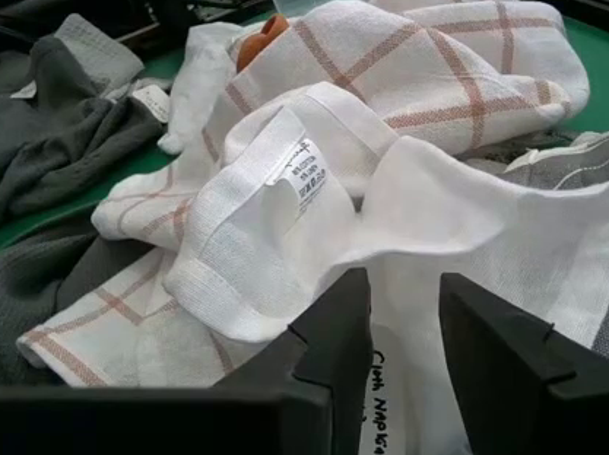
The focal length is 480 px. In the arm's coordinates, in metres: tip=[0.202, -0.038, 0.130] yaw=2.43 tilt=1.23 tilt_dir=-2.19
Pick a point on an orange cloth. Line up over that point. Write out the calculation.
Orange cloth: at (254, 44)
Where the gripper would land: below the image
Gap right in the image ≈ -0.079 m
Gap up in the image ≈ 0.207 m
Image right, in the arm's axes = (cos(yaw), sin(yaw)) = (cos(2.43), sin(2.43)) = (-0.757, 0.653)
Image up, in the arm's axes = (-sin(yaw), cos(yaw)) = (-0.653, -0.757)
Move = gap right * image right + gap up * image up = -0.079 * (-0.757, 0.653) + 0.207 * (-0.653, -0.757) = (-0.075, -0.208) m
New position = tip + move = (0.202, -0.038) + (-0.075, -0.208) = (0.127, -0.246) m
Distance to move = sqrt((-0.075)^2 + (-0.208)^2) = 0.221 m
Lined up before the move (within 0.02 m)? 0.221 >= 0.02, so no
